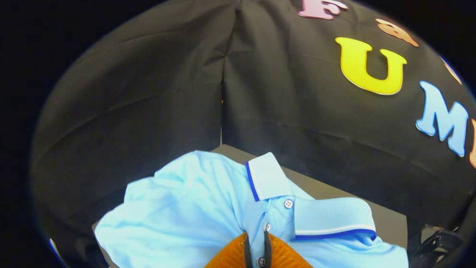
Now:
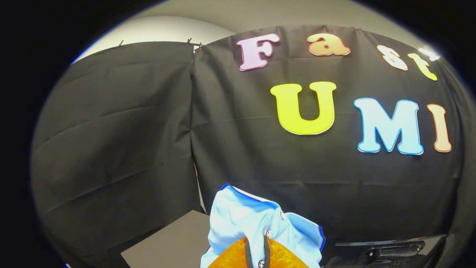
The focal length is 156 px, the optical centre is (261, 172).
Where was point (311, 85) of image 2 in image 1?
[382, 50]
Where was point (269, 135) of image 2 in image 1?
[326, 78]
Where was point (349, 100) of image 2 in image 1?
[415, 79]
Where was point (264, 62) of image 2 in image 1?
[329, 16]
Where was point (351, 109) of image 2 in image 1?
[417, 87]
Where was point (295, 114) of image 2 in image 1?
[361, 68]
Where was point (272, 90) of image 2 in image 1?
[337, 39]
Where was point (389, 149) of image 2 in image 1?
[441, 138]
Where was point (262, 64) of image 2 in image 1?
[327, 17]
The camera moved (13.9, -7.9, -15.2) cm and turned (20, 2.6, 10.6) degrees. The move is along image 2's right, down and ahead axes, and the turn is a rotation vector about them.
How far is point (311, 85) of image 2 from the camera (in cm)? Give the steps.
Same point in image 1: (382, 50)
Lens distortion: too large to triangulate
Depth ~ 61.4 cm
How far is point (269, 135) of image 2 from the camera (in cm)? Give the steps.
Same point in image 1: (326, 78)
Lens distortion: too large to triangulate
Depth ~ 77.5 cm
